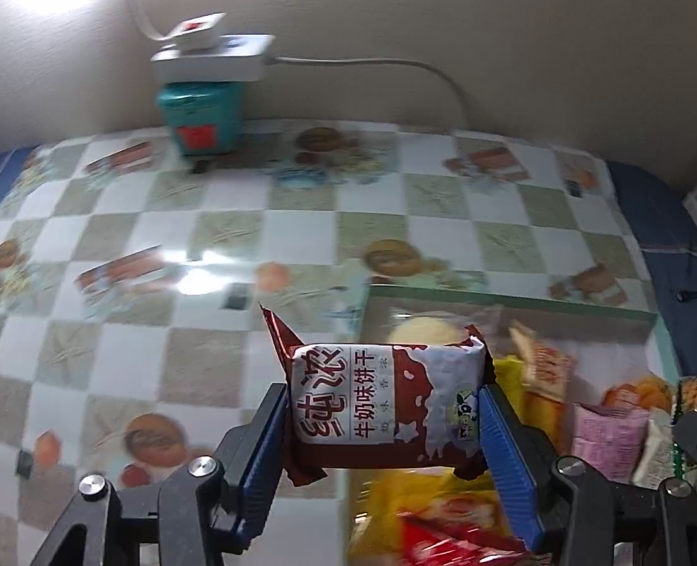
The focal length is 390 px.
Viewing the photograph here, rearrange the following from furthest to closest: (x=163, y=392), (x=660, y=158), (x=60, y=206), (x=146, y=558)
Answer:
(x=660, y=158), (x=60, y=206), (x=163, y=392), (x=146, y=558)

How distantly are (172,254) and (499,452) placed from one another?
0.311m

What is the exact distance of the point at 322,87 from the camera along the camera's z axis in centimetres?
39.4

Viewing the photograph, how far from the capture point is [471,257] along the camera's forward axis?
13.13 inches

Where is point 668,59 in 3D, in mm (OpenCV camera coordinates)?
(406, -301, 307)

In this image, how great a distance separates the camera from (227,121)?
1.169 feet

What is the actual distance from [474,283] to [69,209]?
1.397 feet

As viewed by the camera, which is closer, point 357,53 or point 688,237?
point 357,53

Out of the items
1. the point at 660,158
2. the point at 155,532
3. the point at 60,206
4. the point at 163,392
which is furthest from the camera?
the point at 660,158

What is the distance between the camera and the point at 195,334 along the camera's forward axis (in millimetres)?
278

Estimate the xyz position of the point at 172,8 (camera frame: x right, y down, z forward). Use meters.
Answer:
(-0.189, -0.282, 0.294)

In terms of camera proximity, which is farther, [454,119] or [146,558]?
[454,119]

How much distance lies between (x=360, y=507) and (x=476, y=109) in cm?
42.8

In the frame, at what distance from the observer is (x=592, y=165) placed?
0.408 meters

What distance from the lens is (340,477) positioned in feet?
0.757

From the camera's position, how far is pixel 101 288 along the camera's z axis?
294mm

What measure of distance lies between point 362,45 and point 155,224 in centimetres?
27.4

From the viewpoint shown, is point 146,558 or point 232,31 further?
point 232,31

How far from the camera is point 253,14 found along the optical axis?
31.4cm

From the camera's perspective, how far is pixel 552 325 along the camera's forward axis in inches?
11.45

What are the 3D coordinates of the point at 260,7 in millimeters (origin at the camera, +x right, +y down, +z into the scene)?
(-94, -275, 309)

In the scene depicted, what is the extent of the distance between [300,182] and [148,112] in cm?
23.2

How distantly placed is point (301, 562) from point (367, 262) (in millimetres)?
236
